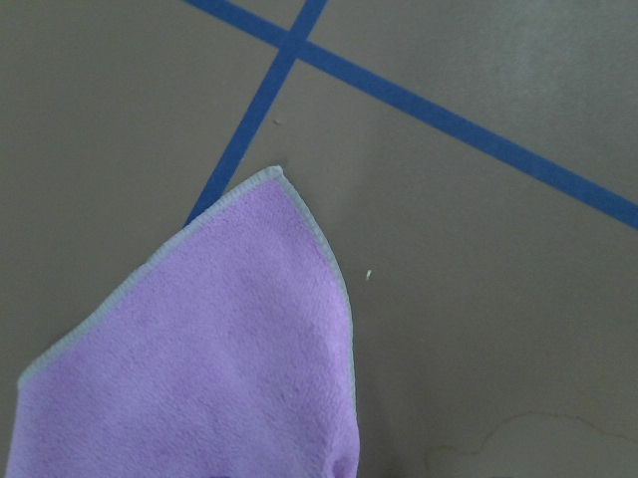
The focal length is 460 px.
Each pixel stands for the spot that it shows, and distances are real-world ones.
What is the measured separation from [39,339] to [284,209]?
14.7cm

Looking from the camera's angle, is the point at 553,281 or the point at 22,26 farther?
the point at 22,26

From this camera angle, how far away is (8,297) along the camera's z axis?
244 millimetres

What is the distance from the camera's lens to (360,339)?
0.726ft

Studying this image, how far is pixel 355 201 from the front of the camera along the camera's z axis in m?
0.223

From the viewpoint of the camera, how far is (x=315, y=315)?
21.6cm

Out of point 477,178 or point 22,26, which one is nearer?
point 477,178

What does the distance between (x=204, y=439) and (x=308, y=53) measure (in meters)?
0.194

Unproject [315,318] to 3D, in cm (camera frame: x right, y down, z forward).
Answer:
(-0.2, 3.8, 21.5)

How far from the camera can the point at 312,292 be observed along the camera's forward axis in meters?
0.218

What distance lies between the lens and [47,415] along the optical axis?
0.228 m

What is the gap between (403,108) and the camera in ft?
0.725

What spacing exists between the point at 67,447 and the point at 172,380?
2.50 inches

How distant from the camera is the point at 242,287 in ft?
0.728

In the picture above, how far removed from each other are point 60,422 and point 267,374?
0.109 metres

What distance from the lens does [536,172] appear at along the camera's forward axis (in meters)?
0.212

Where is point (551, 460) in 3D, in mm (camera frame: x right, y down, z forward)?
(105, 102, 209)

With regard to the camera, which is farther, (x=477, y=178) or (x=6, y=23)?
(x=6, y=23)

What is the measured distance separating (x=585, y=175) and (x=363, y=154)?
0.102 meters

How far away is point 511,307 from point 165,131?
189 mm

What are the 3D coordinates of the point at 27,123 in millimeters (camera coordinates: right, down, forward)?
(-156, -61, 245)
